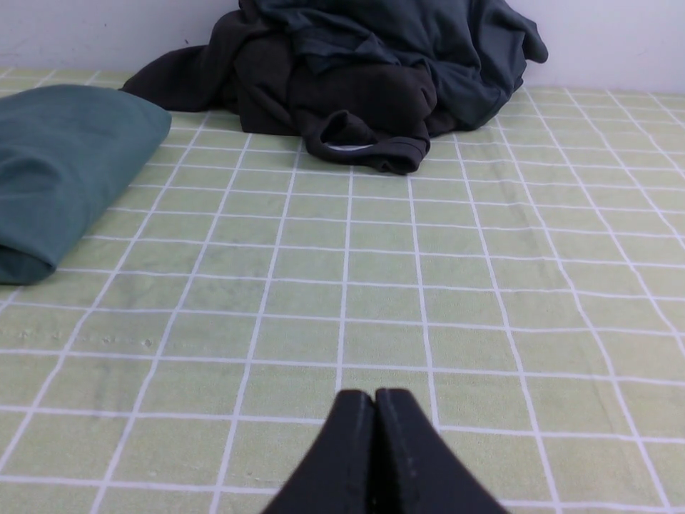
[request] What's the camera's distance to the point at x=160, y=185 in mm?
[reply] 503 mm.
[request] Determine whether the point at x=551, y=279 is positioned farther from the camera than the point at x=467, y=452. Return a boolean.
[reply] True
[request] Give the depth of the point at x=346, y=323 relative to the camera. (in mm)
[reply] 371 mm.
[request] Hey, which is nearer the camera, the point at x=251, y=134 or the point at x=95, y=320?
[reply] The point at x=95, y=320.
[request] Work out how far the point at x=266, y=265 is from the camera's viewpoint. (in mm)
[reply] 419 mm.
